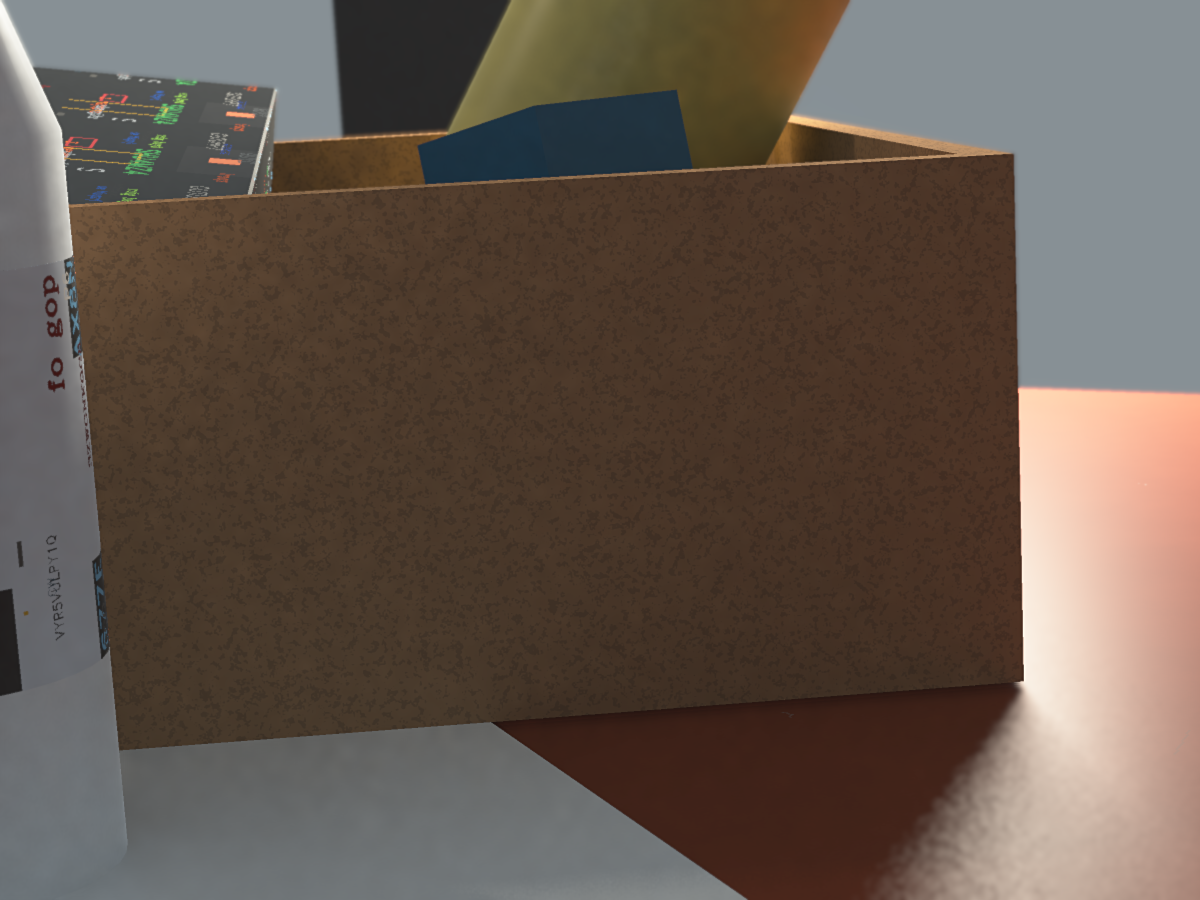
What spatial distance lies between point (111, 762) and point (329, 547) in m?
0.086

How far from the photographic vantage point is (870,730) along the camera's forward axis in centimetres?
49.4

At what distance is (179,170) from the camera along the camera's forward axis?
57.5 cm

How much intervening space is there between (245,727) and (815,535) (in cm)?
13.4

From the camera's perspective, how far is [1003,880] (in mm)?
404

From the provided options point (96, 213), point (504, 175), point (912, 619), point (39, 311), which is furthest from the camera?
point (504, 175)

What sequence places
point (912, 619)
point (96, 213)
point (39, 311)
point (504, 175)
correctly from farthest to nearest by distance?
point (504, 175) > point (912, 619) > point (96, 213) > point (39, 311)

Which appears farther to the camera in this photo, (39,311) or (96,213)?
(96,213)

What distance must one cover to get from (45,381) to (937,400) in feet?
0.660

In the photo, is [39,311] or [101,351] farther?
[101,351]

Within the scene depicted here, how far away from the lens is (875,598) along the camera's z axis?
51.4 cm

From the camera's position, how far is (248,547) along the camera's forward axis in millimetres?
499

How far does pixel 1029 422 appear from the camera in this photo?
2.805 feet

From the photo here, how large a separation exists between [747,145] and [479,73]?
0.272 feet

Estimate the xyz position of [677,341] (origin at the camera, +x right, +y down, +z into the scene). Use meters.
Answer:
(0.017, -0.024, 0.500)

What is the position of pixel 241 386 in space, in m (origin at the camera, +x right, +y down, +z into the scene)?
(-0.078, -0.014, 0.493)

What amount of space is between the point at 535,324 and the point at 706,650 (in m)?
0.083

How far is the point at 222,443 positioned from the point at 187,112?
204 mm

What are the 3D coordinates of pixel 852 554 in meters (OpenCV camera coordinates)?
(0.057, 0.023, 0.512)

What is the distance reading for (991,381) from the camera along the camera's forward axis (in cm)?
50.8

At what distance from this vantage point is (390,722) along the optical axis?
1.669 feet

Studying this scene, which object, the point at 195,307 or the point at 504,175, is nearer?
the point at 195,307

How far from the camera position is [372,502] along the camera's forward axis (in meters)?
0.500
